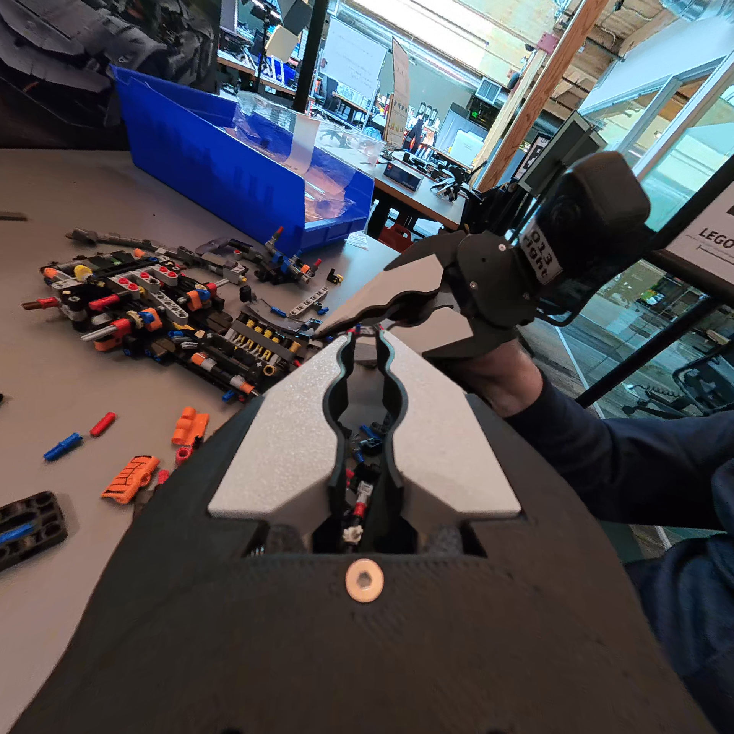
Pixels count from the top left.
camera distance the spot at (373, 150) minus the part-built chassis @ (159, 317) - 265 millimeters
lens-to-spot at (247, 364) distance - 214 millimeters
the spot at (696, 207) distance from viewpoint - 463 millimeters
